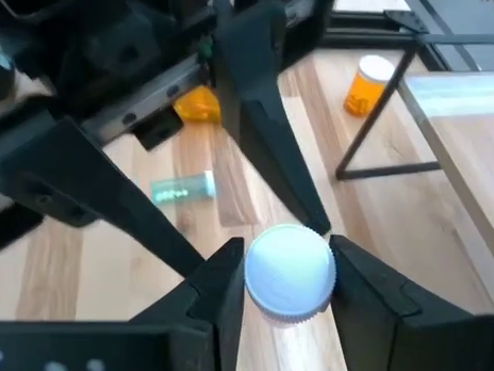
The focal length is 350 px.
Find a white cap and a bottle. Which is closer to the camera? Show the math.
White cap: at (291, 272), depth: about 9.5 cm
Bottle: at (376, 68), depth: about 41.3 cm
Depths: 9.5 < 41.3
Answer: white cap
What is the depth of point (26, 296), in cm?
28.9
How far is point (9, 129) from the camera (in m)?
0.104
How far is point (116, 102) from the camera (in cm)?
12.7
